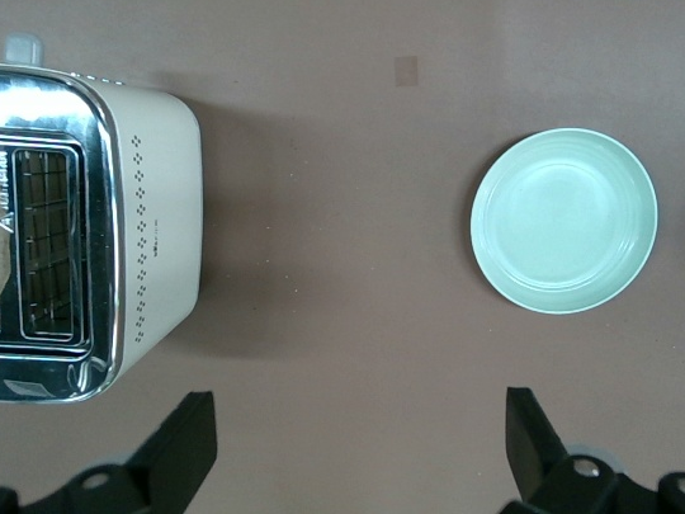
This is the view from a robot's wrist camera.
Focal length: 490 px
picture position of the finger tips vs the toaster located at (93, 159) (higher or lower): lower
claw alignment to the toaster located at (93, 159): 199 mm to the left, 85 mm up
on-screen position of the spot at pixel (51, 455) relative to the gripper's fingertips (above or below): below
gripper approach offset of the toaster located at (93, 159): 182 mm
